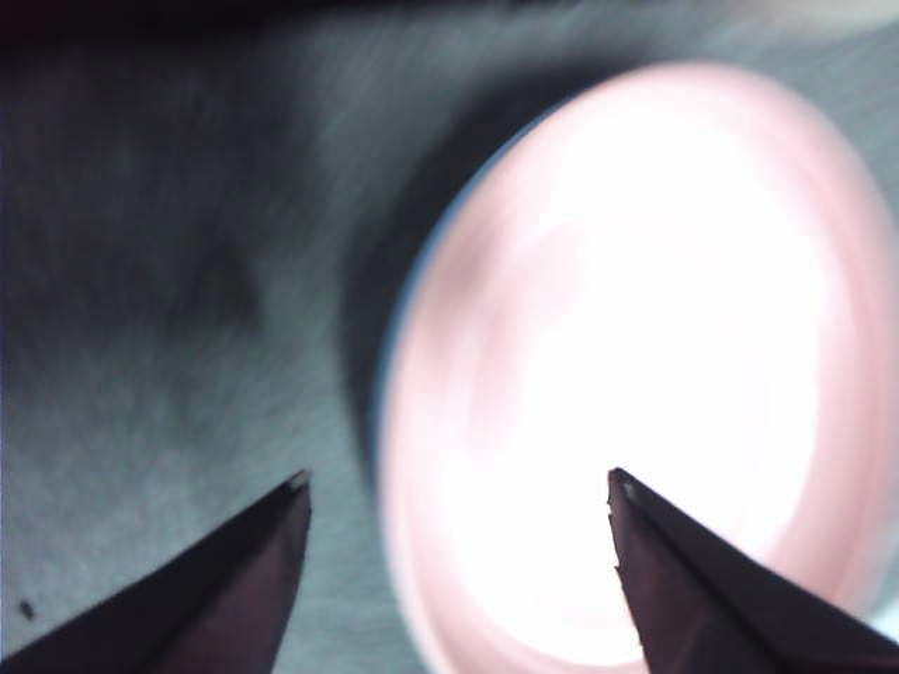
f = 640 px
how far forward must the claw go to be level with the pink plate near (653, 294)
99 mm
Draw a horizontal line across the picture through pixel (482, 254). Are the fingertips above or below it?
Below
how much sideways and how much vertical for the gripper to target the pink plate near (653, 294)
Right by 64 mm and up by 10 mm
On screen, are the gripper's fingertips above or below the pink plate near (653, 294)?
Below
